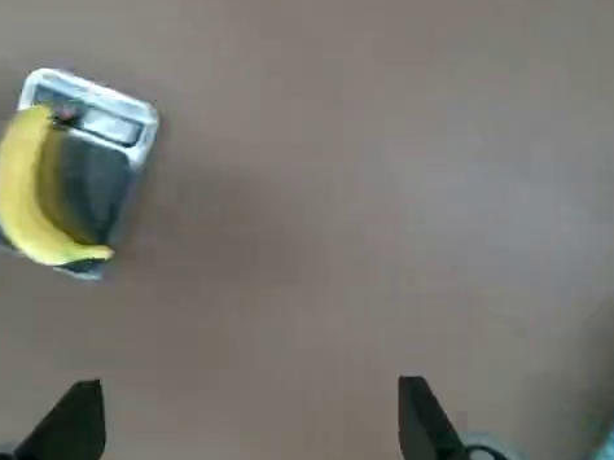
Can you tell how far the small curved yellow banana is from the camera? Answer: about 50.7 cm
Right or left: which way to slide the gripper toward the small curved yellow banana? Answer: left
